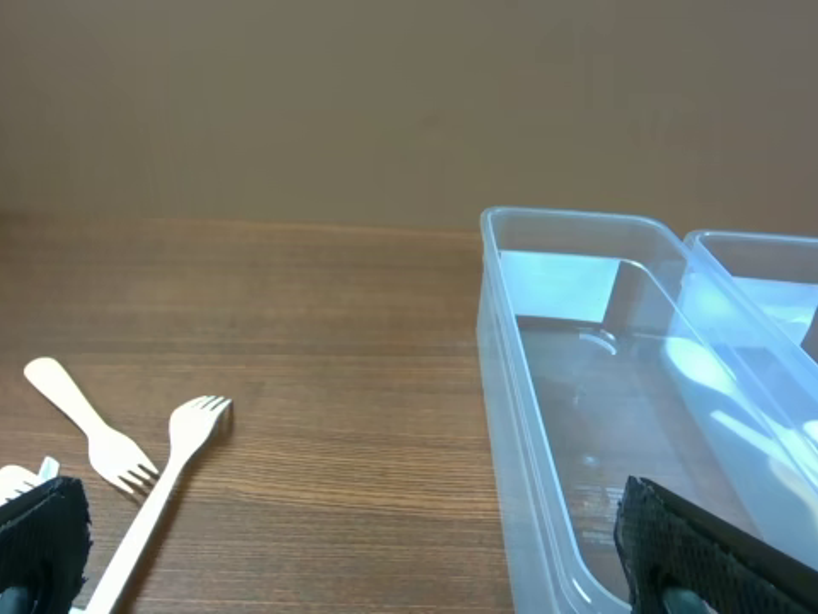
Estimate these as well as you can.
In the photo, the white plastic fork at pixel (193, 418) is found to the left of the gripper.
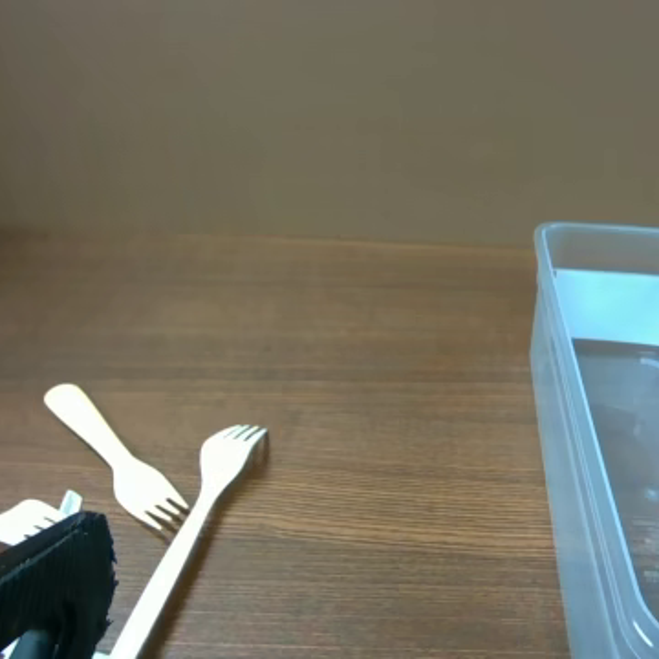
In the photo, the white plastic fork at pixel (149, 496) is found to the left of the gripper.
